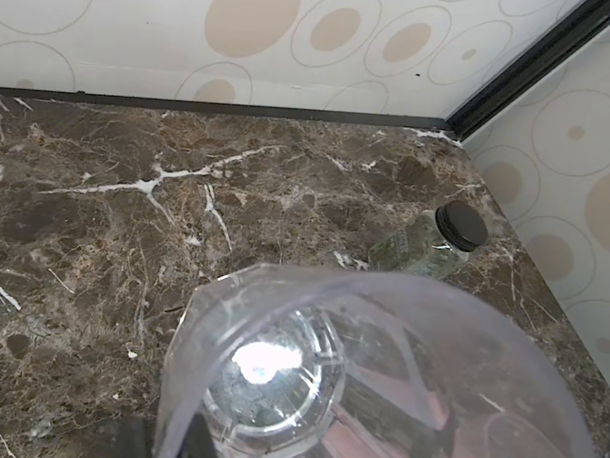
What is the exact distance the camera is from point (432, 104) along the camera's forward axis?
0.783 metres

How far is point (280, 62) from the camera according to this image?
57.1 cm

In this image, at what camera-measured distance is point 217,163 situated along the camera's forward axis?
49.4 centimetres

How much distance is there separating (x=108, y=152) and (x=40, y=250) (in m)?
0.120

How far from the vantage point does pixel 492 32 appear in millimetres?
680

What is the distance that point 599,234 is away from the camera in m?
0.732

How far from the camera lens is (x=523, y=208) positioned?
0.795m

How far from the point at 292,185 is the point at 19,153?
292 millimetres

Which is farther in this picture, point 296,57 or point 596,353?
point 596,353

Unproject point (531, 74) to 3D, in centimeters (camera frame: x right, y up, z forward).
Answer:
(29.0, 20.2, 74.7)

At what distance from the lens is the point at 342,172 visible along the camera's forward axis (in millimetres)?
597

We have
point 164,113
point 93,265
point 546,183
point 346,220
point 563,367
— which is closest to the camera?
point 93,265

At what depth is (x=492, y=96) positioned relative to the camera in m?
0.784

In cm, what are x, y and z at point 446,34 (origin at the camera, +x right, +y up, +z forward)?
(16.5, 22.8, 64.7)

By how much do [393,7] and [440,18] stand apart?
75 millimetres

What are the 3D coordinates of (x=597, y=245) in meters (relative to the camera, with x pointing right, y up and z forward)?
(0.343, -0.011, 0.734)

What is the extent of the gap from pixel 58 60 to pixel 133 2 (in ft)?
0.312

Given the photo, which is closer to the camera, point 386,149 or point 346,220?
point 346,220

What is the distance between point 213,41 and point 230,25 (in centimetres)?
2.5

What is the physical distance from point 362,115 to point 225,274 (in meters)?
0.356

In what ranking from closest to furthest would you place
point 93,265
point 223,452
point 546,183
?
point 223,452 → point 93,265 → point 546,183

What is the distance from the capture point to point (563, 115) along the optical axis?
747mm

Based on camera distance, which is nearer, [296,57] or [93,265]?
[93,265]
